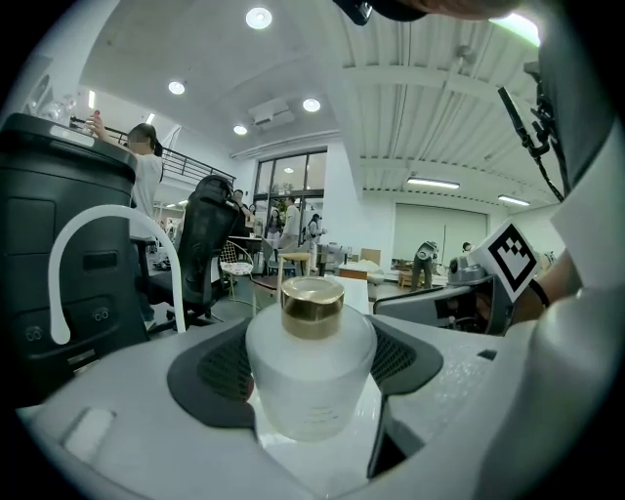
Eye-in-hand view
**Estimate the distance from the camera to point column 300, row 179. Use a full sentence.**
Point column 300, row 179 appears at a camera distance of 5.49 m.

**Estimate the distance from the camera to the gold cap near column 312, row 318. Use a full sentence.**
The gold cap near column 312, row 318 appears at a camera distance of 0.06 m.

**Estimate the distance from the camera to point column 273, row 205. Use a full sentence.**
Point column 273, row 205 appears at a camera distance of 5.87 m.

